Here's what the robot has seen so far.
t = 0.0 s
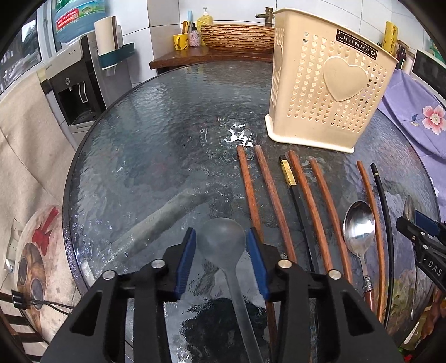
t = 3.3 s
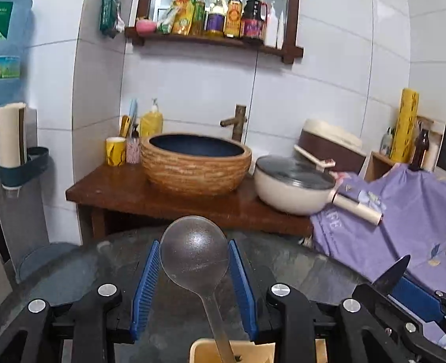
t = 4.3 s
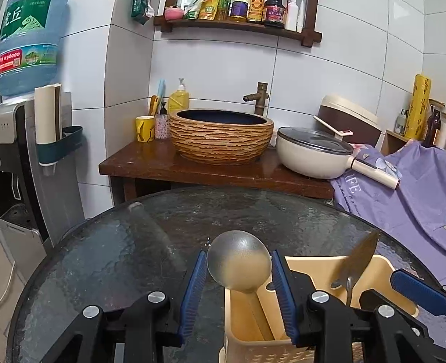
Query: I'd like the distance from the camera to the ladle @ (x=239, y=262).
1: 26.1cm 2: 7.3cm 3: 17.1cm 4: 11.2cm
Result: 4
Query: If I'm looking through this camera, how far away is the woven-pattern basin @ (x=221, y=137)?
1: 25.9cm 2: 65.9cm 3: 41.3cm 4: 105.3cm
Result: 2
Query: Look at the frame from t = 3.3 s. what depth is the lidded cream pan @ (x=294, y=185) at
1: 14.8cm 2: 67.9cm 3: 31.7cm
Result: 2
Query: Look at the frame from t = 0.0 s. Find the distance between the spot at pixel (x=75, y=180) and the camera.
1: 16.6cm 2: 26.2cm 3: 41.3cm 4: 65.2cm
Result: 1
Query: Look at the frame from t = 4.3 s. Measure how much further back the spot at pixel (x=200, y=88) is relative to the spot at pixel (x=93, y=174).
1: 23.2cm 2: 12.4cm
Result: 1
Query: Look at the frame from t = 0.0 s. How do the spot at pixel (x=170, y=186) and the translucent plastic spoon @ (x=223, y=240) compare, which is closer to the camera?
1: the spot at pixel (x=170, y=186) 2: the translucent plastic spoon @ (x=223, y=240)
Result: 2
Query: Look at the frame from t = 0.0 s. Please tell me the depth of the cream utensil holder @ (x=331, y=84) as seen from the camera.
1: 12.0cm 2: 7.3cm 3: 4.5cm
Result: 1
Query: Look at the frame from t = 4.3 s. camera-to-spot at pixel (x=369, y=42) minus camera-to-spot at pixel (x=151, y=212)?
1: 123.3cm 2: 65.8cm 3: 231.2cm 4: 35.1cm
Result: 4
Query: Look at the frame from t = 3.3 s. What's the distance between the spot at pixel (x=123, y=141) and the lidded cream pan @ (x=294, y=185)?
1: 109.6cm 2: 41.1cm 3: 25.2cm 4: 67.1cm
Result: 4
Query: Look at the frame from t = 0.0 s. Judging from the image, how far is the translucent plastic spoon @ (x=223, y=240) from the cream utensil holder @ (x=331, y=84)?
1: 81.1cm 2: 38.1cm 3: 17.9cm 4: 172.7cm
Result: 3
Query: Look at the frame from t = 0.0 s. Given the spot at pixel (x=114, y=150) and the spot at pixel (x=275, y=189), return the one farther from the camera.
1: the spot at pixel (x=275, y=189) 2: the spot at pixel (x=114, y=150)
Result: 2
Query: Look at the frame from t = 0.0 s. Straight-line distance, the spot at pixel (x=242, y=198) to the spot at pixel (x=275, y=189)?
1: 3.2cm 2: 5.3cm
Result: 1
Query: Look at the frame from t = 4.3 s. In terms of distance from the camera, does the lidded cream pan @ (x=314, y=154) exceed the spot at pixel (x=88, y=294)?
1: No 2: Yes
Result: 2
